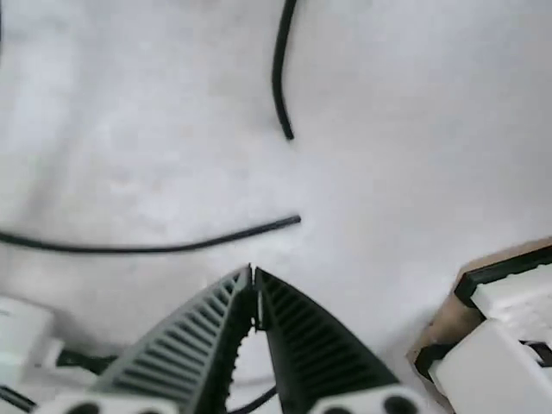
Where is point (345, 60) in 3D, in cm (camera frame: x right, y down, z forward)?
(2.4, -5.1, 13.7)

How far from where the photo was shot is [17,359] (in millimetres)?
146

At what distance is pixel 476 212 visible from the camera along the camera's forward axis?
175 mm

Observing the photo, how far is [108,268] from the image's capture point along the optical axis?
0.168 m

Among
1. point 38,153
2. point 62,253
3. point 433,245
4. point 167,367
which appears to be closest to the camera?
point 167,367

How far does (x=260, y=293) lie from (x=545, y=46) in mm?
136

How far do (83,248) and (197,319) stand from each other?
0.090m

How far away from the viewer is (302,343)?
9.6cm

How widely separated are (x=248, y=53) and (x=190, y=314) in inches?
3.43

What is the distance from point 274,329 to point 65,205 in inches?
3.95

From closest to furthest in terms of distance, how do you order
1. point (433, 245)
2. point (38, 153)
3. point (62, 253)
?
point (38, 153) < point (62, 253) < point (433, 245)

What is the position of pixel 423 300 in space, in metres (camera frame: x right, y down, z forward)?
(0.074, 0.048, 0.198)

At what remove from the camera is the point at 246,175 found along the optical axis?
15.4 centimetres

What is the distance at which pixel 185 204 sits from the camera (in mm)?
157

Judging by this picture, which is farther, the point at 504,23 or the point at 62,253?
the point at 62,253

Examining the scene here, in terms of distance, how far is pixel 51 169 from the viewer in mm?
144

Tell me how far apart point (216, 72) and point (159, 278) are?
0.093 metres

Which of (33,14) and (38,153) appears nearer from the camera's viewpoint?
(33,14)

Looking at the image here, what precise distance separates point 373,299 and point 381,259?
0.082ft

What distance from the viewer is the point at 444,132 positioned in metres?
0.154

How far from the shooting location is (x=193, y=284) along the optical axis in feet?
0.581

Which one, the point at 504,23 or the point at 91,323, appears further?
the point at 91,323

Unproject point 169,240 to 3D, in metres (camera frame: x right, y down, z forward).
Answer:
(-0.045, 0.014, 0.165)
